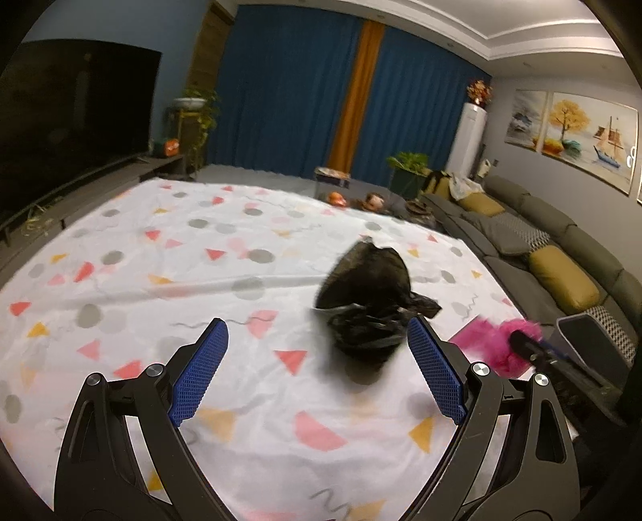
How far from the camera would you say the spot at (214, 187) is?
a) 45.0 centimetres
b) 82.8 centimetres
a)
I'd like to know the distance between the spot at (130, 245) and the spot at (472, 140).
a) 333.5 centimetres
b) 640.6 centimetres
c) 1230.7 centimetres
a)
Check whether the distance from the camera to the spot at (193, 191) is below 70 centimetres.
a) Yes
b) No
a)
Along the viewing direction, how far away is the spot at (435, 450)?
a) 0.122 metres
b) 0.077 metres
a)
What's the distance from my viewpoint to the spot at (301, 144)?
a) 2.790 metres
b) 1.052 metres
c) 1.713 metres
a)
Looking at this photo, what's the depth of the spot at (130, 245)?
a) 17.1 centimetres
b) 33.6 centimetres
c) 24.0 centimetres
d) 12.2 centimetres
c)
